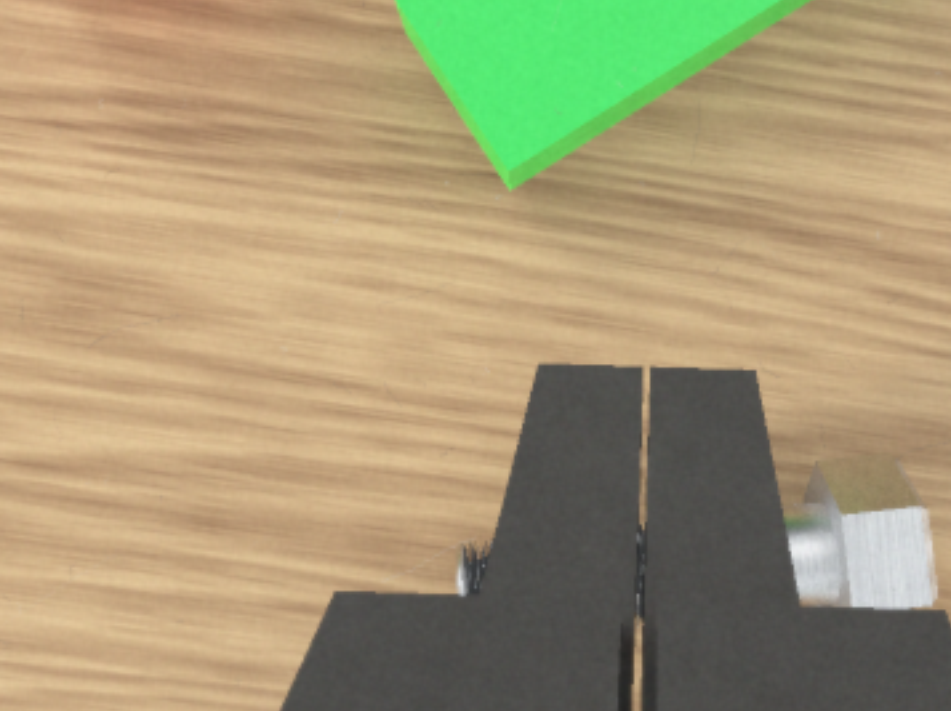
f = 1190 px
Q: Along the gripper's pointing direction, would pixel (446, 523) lie beyond a 100 mm advance? (yes/no)
A: no
Q: how much sideways and how much vertical for the gripper to target pixel (446, 523)
A: 42 mm left; 55 mm down
Q: In which lateral direction, left or right, does pixel (214, 659) sit relative to the gripper?
A: left
Q: If we only count the gripper's forward direction, how far is pixel (214, 659) from the fingertips?
A: 56 mm
